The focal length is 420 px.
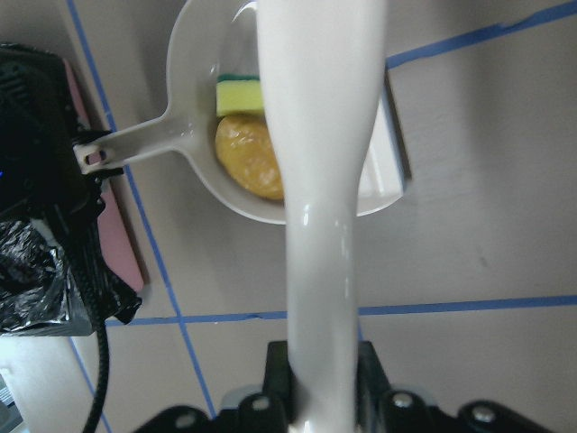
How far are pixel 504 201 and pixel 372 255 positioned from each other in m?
0.131

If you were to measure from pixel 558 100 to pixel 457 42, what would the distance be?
0.294 ft

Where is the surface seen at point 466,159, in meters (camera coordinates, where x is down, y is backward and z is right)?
(-0.047, -0.360, 0.149)

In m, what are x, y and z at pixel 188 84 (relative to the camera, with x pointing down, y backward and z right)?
(-0.119, -0.383, -0.096)

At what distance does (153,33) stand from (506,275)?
40.5cm

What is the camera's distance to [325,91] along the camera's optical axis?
5.07 inches

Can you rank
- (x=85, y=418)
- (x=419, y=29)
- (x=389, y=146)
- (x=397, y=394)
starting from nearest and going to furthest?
(x=397, y=394) < (x=419, y=29) < (x=389, y=146) < (x=85, y=418)

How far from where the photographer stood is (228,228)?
1.550ft

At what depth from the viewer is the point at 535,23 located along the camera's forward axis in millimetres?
310

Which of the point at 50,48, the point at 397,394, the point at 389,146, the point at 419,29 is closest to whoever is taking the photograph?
the point at 397,394

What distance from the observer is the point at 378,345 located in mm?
454

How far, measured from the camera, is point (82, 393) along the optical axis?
2.274 ft

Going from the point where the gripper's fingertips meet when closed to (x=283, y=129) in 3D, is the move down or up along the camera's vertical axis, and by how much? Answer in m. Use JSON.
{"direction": "up", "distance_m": 0.087}

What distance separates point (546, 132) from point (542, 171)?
0.033 metres

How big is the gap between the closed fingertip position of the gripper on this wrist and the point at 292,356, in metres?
0.024

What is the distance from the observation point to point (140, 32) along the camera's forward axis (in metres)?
0.412

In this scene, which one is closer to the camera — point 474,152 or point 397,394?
point 397,394

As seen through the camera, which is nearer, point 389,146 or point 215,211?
point 389,146

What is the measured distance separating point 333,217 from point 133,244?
1.502 feet

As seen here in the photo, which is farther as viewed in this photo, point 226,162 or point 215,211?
point 215,211

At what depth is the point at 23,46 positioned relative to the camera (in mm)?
454

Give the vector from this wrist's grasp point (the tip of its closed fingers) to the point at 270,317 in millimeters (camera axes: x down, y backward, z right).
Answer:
(64, -334, -38)

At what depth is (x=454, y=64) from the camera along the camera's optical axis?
0.338 metres

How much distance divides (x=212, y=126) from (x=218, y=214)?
0.111 metres

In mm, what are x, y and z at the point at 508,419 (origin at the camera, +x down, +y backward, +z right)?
(51, -103, 54)

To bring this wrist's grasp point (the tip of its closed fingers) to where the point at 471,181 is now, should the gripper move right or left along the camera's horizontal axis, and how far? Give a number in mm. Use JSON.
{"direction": "right", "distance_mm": 145}

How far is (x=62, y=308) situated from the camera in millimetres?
474
